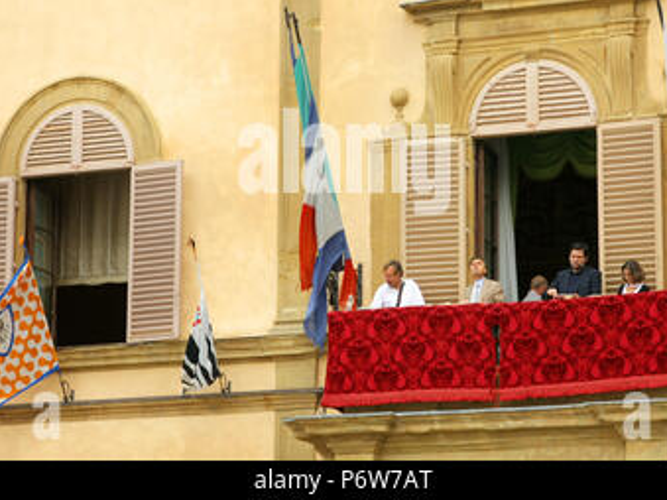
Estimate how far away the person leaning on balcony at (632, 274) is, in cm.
2112.5
